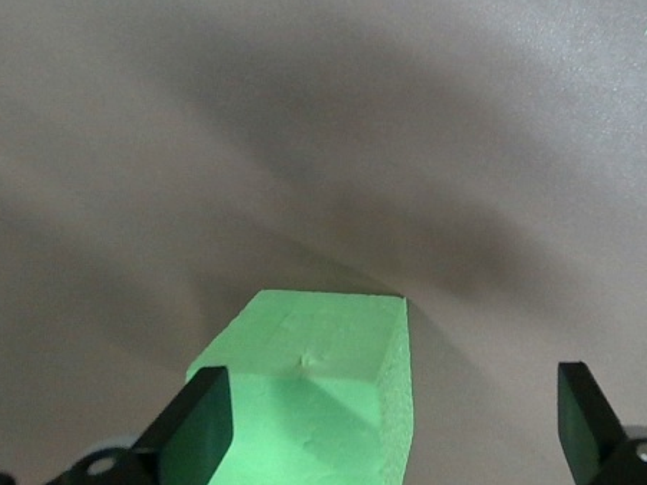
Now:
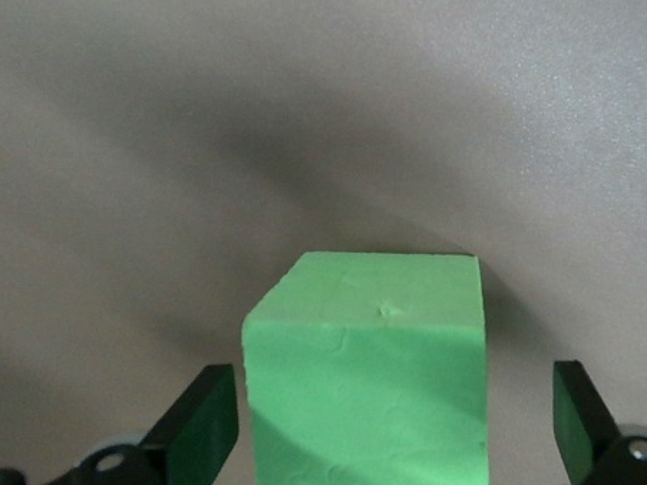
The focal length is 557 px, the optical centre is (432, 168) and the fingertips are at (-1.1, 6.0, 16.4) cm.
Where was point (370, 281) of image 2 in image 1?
[304, 326]
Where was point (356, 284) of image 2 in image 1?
[291, 329]
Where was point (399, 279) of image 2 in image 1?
[329, 323]
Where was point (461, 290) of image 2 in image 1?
[376, 338]
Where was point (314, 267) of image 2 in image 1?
[263, 308]
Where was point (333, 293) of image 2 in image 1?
[269, 339]
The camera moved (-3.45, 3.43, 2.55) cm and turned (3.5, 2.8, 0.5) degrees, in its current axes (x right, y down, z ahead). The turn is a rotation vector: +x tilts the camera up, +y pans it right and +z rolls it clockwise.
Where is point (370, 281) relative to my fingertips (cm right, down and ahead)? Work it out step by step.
Match in image 1: (304, 326)
Lens distortion: small
Corrected for the turn = (304, 326) rotated by (-3.5, -2.8, -0.5) degrees = (274, 367)
Shift in x = 274 - 370 = -96 px
Pixels from centre = 274 - 432 = -158 px
Depth = (focal length * move right - pixels from centre * move ahead) / shift = (557 * (-3.45) - (-158) * 2.55) / (-96) = (-1921.65 - (-402.9)) / (-96) = -1518.75 / (-96) = 15.8 cm
Right of the camera = (x - centre x) * depth / focal length = (370 - 432) * 15.8 / 557 = -1.8 cm
Down from the camera = (y - centre y) * depth / focal length = (281 - 168) * 15.8 / 557 = 3.2 cm
Offset = (right, down, depth) - fingertips = (-1.8, 3.2, 15.8) - (-1.1, 6.0, 16.4) = (-0.7, -2.8, -0.6) cm
Between the fingers? no
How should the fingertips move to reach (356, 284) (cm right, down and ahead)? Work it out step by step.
Match in image 1: (291, 329)
Lens distortion: small
Corrected for the turn = (291, 329) rotated by (-3.5, -2.8, -0.5) degrees = (260, 371)
Shift in x = 260 - 356 = -96 px
Pixels from centre = 260 - 432 = -172 px
Depth = (focal length * move right - pixels from centre * move ahead) / shift = (557 * (-3.45) - (-172) * 2.55) / (-96) = (-1921.65 - (-438.6)) / (-96) = -1483.05 / (-96) = 15.4 cm
Right of the camera = (x - centre x) * depth / focal length = (356 - 432) * 15.4 / 557 = -2.1 cm
Down from the camera = (y - centre y) * depth / focal length = (284 - 168) * 15.4 / 557 = 3.2 cm
Offset = (right, down, depth) - fingertips = (-2.1, 3.2, 15.4) - (-1.1, 6.0, 16.4) = (-1.0, -2.8, -1.0) cm
Between the fingers? no
